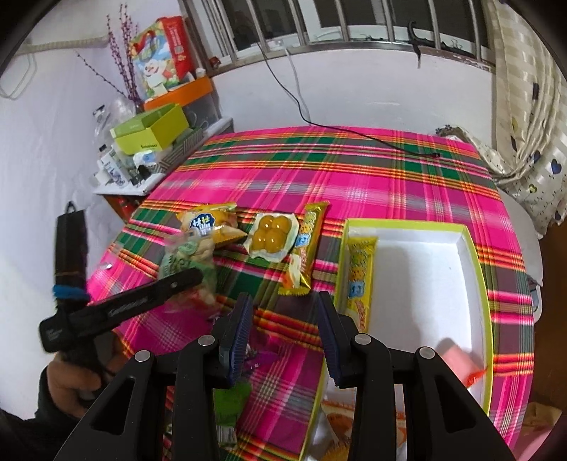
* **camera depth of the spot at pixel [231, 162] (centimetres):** 47
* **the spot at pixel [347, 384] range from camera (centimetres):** 6
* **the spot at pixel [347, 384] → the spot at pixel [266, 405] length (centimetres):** 14
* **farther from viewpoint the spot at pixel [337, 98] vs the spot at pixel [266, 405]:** spot at pixel [337, 98]
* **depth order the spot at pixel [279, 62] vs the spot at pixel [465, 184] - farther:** spot at pixel [279, 62]
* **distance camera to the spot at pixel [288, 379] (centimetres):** 17
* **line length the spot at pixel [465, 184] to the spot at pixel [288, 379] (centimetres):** 40
